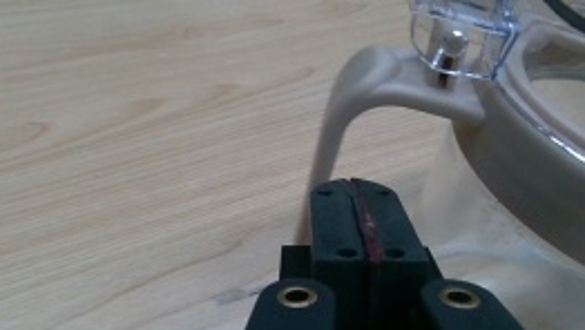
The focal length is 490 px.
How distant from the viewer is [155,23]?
0.286 metres

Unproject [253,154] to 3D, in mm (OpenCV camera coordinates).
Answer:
(-16, -4, 208)

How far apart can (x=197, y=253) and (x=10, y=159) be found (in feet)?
0.288

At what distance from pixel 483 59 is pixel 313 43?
19.7cm

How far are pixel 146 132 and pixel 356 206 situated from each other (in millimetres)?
138

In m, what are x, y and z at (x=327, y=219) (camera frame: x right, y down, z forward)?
(0.007, 0.011, 0.093)

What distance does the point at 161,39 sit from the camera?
0.893 ft

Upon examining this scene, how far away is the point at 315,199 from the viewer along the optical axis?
102 millimetres

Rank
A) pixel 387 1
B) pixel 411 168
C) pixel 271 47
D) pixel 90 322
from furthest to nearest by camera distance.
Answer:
pixel 387 1 > pixel 271 47 > pixel 411 168 > pixel 90 322

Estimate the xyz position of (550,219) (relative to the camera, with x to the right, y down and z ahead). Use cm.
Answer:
(5.1, 1.1, 9.4)

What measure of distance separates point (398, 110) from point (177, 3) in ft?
0.517

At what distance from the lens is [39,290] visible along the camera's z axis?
14.9 cm

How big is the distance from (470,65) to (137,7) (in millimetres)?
247

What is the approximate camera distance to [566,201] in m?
0.090

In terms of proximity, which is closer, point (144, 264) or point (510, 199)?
point (510, 199)

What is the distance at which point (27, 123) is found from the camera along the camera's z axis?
20.8cm

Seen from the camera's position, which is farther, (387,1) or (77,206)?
(387,1)

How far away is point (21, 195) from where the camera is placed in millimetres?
178

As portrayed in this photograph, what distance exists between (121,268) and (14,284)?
0.032 metres

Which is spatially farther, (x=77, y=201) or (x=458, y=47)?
(x=77, y=201)

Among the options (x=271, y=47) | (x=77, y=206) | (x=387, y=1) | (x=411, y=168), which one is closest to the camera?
(x=77, y=206)

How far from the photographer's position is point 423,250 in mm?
81

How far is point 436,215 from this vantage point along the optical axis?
0.619 feet
